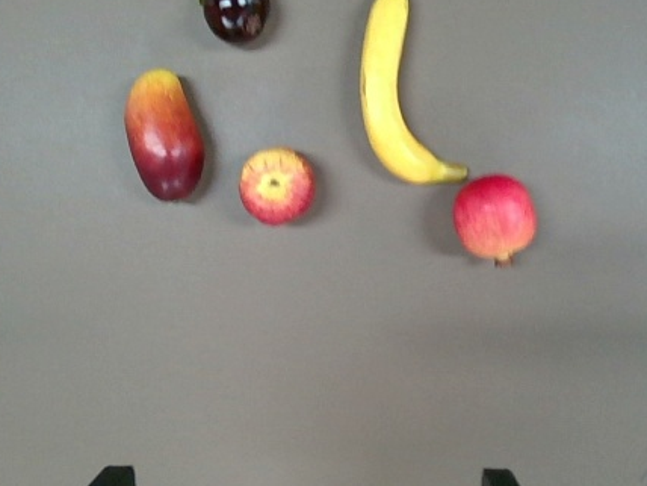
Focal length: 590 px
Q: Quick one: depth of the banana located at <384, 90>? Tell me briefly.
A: Roughly 54.4cm from the viewpoint.
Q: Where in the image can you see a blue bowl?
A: I can't see the blue bowl here.
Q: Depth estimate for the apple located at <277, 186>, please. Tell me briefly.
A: 53.5cm.
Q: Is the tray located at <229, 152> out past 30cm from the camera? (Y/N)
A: This photo doesn't show any tray.
